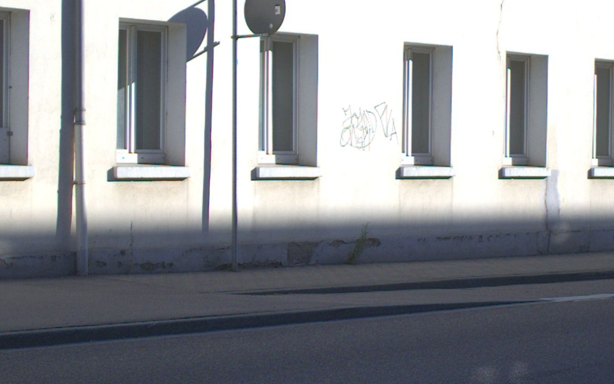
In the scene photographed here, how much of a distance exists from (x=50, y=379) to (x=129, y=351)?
1559 mm

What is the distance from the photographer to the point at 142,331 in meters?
14.4

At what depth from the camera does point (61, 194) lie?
1898 centimetres

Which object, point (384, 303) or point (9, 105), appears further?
point (9, 105)

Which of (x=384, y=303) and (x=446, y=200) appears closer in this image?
(x=384, y=303)

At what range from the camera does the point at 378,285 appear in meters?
20.0

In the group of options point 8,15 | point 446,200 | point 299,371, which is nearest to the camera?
point 299,371

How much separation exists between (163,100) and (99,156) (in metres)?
1.81

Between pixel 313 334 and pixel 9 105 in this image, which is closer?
pixel 313 334

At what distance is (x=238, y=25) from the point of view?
20.8 m

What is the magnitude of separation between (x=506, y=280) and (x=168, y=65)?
4542 millimetres

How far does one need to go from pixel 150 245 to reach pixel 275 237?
197 cm

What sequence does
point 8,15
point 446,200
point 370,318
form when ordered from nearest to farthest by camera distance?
point 370,318 < point 8,15 < point 446,200

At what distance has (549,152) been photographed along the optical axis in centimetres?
2592

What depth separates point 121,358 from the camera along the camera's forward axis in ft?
43.7

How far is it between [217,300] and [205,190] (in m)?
3.61

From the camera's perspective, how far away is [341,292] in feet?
63.1

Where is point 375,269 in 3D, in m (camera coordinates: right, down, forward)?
(0.79, 0.90, 21.89)

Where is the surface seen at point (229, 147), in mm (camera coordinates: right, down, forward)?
(-856, -486, 20815)

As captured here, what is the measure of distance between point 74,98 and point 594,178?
9.72 m

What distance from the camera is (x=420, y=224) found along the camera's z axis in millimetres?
23461

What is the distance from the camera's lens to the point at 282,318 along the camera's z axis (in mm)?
15614

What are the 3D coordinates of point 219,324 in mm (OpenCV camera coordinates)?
(-694, 1046, 15052)
